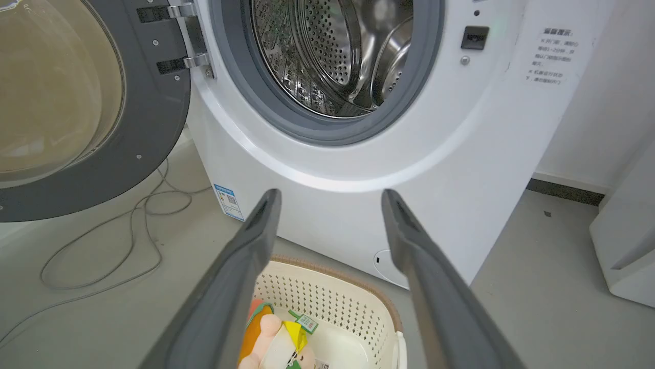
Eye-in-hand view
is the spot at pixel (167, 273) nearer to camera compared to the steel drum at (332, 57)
Yes.

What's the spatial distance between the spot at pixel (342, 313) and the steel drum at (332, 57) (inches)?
25.0 in.

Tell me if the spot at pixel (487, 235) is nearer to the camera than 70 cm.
Yes.

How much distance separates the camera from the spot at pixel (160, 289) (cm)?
56.3 cm.

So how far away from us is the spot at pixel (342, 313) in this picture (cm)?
45.2 cm.

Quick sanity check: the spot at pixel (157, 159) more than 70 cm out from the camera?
No.

